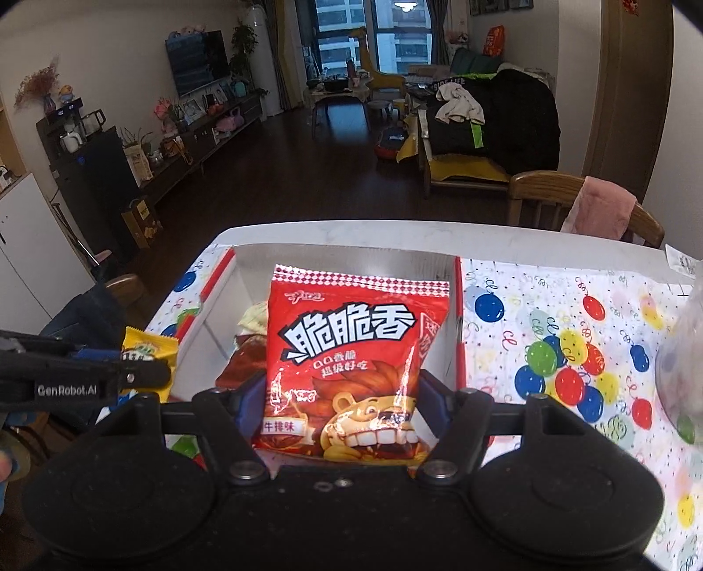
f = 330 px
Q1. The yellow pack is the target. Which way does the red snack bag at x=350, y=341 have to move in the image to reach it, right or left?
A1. Left

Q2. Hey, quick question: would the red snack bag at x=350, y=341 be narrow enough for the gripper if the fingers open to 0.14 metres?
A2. Yes

